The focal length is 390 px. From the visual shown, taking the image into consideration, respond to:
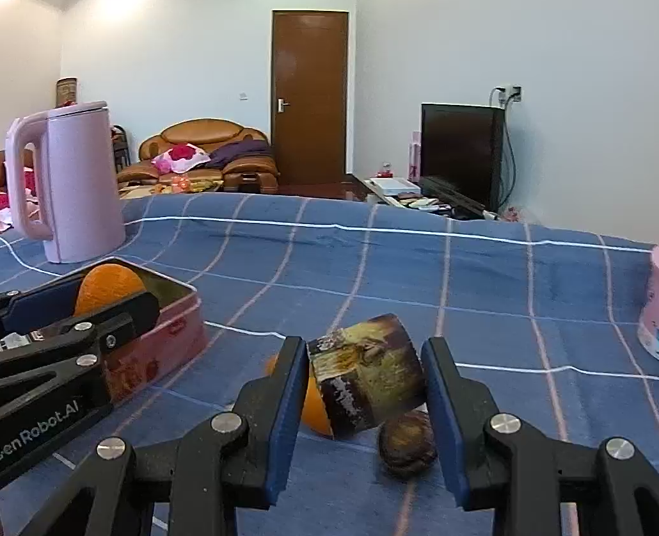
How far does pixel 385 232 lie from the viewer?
42.8cm

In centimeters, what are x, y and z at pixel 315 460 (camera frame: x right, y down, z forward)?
(-0.9, 10.9, 20.5)

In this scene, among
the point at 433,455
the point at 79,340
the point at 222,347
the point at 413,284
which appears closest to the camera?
the point at 79,340

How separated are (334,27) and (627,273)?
453.5cm

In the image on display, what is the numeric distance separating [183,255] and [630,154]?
124.1 centimetres

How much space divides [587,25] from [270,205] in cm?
131.0

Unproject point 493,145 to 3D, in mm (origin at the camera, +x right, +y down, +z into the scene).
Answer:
(669, -498, 1457)

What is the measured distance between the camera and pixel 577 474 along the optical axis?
58mm

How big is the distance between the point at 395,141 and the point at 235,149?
59.42 inches

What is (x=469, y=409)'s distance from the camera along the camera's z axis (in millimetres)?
80

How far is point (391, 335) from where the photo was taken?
0.111 meters

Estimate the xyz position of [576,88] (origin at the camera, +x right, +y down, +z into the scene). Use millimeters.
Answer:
(878, -638, 1100)

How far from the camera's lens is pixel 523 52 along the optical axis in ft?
4.422

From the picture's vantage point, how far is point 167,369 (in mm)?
274

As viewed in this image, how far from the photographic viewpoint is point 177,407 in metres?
0.240

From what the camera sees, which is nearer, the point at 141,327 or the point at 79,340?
the point at 79,340

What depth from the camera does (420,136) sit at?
89.24 inches

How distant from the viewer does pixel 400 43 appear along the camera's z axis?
2685 mm

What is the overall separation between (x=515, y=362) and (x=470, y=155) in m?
1.570

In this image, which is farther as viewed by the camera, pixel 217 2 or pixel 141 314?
pixel 217 2

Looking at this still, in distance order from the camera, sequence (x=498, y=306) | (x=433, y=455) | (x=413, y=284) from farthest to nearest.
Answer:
(x=413, y=284) → (x=498, y=306) → (x=433, y=455)

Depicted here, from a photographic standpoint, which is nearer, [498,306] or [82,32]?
[498,306]

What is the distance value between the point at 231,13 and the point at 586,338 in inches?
181.87
